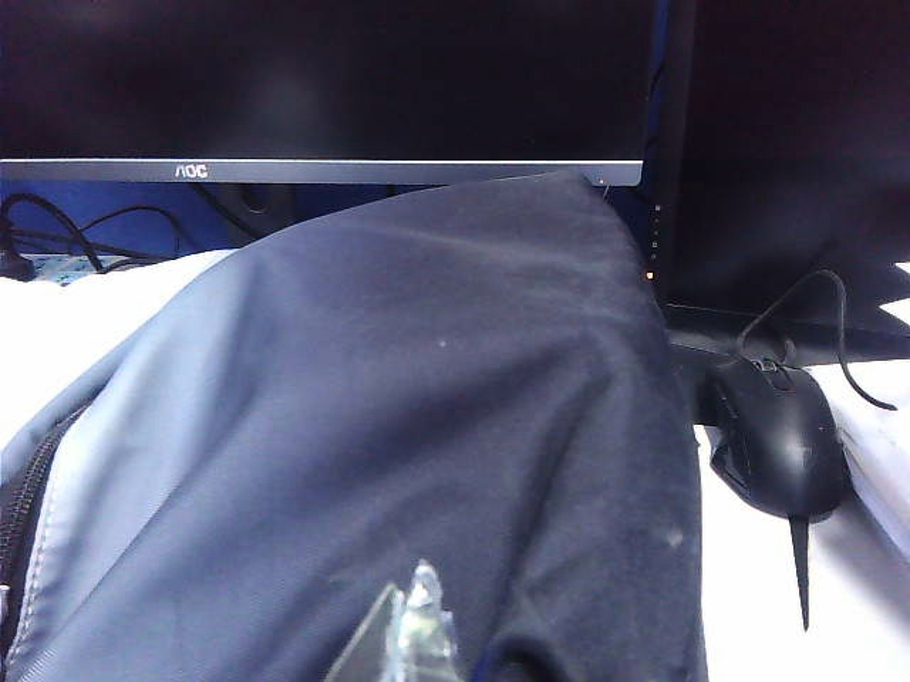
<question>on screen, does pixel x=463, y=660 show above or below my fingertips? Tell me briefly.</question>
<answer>In the picture, pixel x=463, y=660 is below the fingertips.</answer>
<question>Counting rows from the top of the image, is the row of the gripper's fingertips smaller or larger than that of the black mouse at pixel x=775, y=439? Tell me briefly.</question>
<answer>The row number is larger for the gripper's fingertips.</answer>
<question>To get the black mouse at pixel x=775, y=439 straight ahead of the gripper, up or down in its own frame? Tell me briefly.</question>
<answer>The gripper should go down.</answer>
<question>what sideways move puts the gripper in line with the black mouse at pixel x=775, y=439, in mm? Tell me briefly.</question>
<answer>From here, 186 millimetres to the right.</answer>
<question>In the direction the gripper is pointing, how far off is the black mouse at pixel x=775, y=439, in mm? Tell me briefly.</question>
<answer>About 234 millimetres, forward only.</answer>
